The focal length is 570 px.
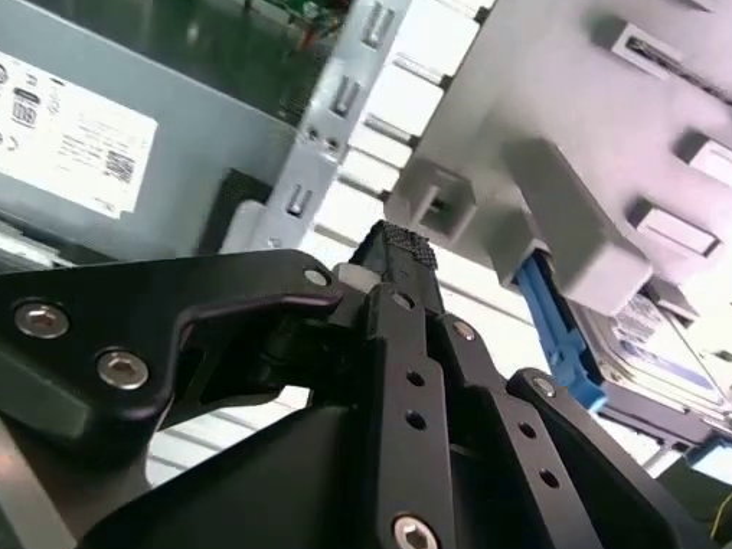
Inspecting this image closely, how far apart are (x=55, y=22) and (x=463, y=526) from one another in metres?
0.187

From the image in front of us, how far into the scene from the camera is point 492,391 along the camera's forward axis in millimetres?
101

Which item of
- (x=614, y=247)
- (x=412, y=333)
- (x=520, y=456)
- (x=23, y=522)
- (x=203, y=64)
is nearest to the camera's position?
(x=23, y=522)

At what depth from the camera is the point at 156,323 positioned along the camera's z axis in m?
0.081

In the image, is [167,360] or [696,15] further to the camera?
[696,15]

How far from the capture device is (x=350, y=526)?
65 millimetres

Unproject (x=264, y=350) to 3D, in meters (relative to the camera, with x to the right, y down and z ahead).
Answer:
(-0.019, 0.014, 0.105)

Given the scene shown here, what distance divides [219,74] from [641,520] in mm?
182

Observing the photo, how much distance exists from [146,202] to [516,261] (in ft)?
0.724

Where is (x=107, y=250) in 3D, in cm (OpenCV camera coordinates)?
(-9.9, -0.9, 21.7)

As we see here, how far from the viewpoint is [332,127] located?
0.584 feet

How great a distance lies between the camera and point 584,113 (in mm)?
336

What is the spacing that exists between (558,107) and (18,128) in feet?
0.901

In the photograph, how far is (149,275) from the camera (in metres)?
0.090

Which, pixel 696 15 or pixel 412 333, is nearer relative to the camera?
pixel 412 333

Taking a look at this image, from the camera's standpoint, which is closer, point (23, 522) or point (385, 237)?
point (23, 522)

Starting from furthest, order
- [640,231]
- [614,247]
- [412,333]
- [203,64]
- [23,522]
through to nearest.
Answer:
[640,231] > [614,247] > [203,64] > [412,333] > [23,522]

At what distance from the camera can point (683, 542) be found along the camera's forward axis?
0.086 m

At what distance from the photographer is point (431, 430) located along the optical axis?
8.2cm

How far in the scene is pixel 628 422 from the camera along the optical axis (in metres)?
0.260

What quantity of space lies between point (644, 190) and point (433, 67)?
0.500ft

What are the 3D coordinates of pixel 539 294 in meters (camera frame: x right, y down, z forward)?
(0.096, 0.011, 0.319)

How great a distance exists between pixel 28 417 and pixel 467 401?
0.070 m
